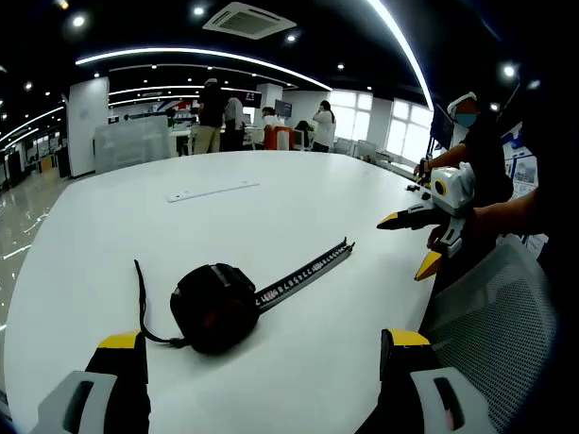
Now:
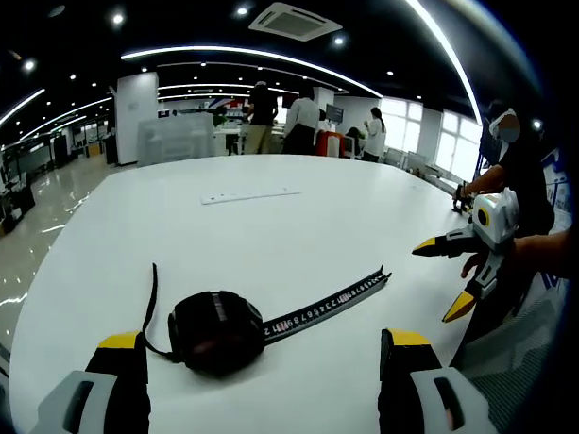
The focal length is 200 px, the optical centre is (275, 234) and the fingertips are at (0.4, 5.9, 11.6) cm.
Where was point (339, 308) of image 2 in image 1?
[315, 276]
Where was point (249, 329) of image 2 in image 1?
[248, 295]
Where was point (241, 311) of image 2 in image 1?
[239, 278]
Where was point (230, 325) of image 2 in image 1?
[233, 291]
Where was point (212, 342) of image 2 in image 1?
[215, 313]
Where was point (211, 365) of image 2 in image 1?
[214, 340]
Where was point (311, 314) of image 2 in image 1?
[292, 283]
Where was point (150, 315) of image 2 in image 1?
[144, 309]
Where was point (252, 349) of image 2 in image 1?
[251, 318]
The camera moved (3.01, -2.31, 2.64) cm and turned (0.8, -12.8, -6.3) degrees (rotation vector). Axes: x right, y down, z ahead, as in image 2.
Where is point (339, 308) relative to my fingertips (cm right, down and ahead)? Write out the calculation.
Same point in image 1: (315, 276)
Lens distortion: too large to triangulate
Depth ≈ 24.4 cm
Right of the camera ≈ 8.5 cm
Down from the camera ≈ 9.9 cm
Offset = (right, down, depth) − fingertips = (8.5, 9.9, 24.4) − (0.4, 5.9, 11.6) = (8.1, 4.0, 12.8) cm
Between the fingers? no
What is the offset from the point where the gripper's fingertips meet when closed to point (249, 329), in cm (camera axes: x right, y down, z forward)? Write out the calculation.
Same point in image 1: (248, 295)
Lens distortion: small
With the camera's turn undone = (248, 295) rotated by (-0.8, 12.8, 6.3) degrees = (286, 297)
Disparity in x = 286 − 249 = 37 px
Pixels from centre = 286 − 275 = 11 px
Depth = (focal length × move right − pixels from centre × move ahead) / disparity = (200 × 3.01 − 11 × 2.64) / 37 = (602 − 29.04) / 37 = 572.96 / 37 = 15.5 cm
Right of the camera ≈ -2.2 cm
Down from the camera ≈ 8.0 cm
Offset = (right, down, depth) − fingertips = (-2.2, 8.0, 15.5) − (0.4, 5.9, 11.6) = (-2.6, 2.1, 3.9) cm
Between the fingers? no
